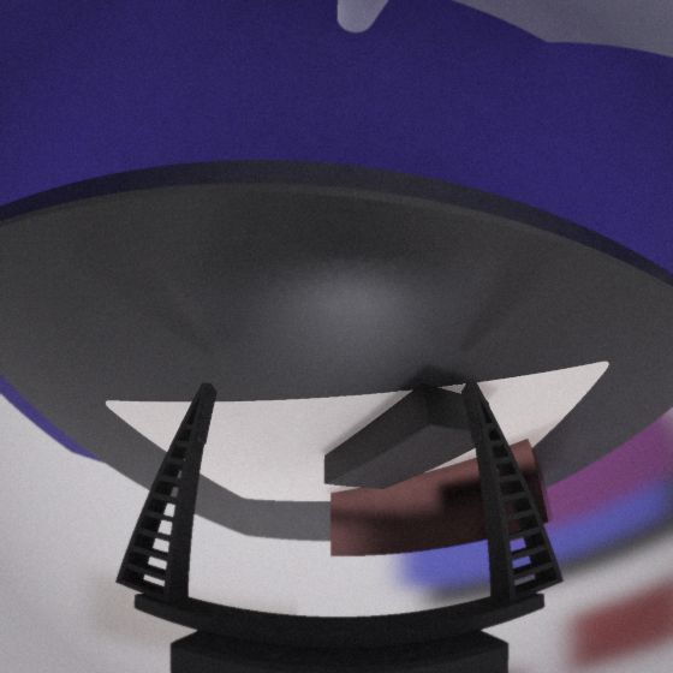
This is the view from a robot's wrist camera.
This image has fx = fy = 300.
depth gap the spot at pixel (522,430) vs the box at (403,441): 7 centimetres
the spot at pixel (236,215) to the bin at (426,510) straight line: 29 centimetres
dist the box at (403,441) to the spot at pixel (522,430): 14 centimetres
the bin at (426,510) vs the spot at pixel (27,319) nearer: the spot at pixel (27,319)
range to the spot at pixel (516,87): 54 centimetres
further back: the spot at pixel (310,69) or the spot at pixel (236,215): the spot at pixel (310,69)
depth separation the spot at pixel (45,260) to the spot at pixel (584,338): 4 centimetres
